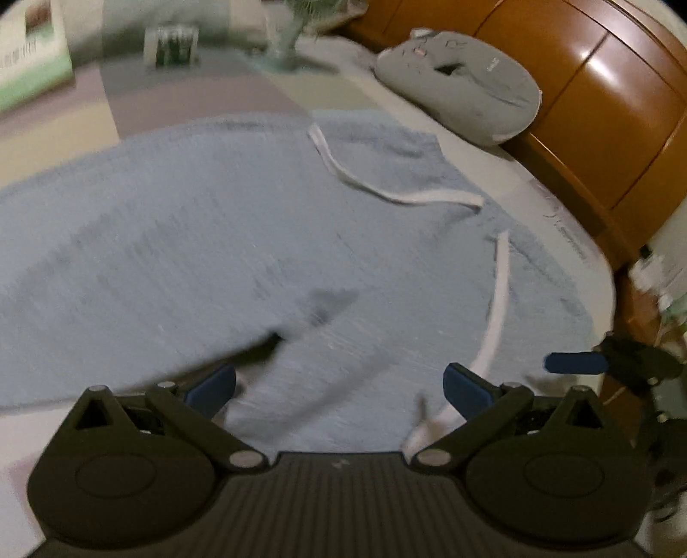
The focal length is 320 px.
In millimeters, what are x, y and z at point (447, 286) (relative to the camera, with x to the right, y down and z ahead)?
(94, -2, 267)

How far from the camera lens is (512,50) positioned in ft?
1.682

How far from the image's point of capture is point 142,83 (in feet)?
1.013

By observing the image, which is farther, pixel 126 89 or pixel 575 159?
pixel 575 159

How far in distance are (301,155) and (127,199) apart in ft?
0.566

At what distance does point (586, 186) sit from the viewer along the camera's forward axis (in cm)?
53.0

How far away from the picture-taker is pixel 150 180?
220 mm

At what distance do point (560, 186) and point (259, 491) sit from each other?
30.37 inches

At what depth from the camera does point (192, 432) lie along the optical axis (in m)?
0.067

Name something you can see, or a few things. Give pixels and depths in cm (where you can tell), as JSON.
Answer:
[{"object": "wooden cabinet", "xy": [609, 111]}, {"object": "grey cushion", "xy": [463, 81], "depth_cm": 51.9}]

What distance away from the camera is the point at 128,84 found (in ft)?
0.981

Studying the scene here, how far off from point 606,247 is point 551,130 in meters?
0.292

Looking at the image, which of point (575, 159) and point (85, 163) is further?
point (575, 159)

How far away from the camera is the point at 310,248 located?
0.234 m

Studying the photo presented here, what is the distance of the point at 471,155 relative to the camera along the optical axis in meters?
0.498

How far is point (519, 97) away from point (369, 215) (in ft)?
1.688

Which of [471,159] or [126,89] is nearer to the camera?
[126,89]

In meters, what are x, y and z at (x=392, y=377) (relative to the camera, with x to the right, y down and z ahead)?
(0.035, 0.058, 0.203)
